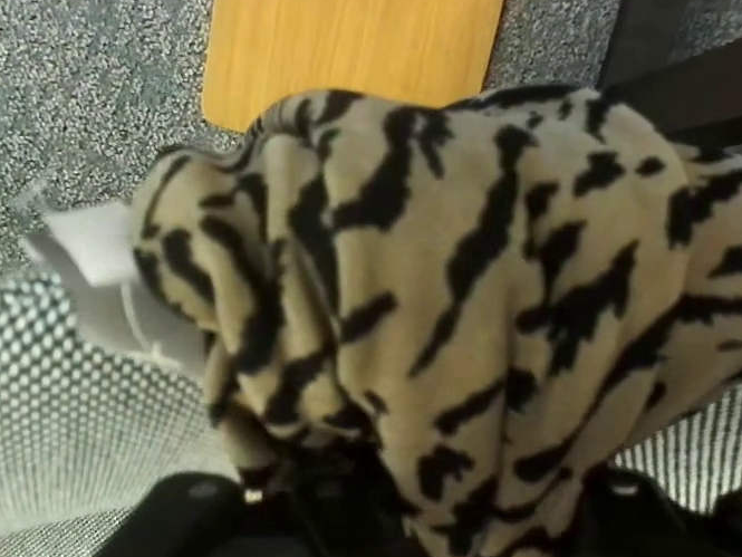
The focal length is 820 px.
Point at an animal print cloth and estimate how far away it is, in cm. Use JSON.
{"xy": [480, 267], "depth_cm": 10.6}
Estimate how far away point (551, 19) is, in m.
0.946
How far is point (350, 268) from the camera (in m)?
0.103
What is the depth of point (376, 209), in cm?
10.5
